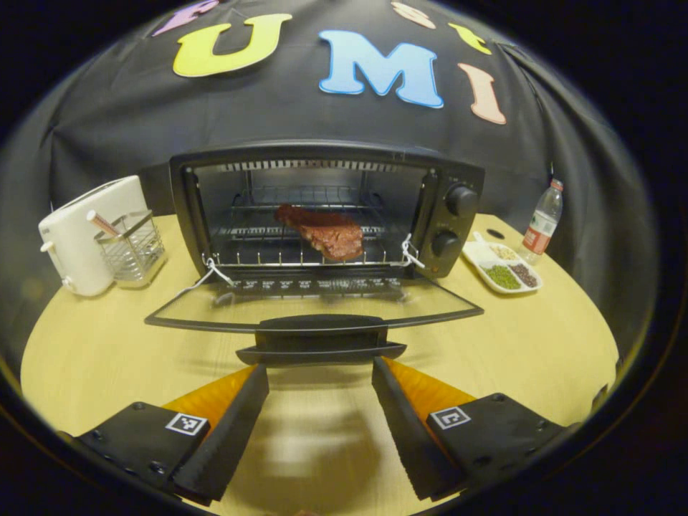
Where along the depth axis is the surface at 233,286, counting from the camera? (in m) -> 0.285 meters
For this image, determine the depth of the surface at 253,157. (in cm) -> 18.4 centimeters
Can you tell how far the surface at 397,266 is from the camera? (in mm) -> 319 millimeters
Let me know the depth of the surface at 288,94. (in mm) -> 413 millimeters
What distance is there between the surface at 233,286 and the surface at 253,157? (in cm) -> 19.6 centimeters
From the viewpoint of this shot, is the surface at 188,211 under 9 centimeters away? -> no
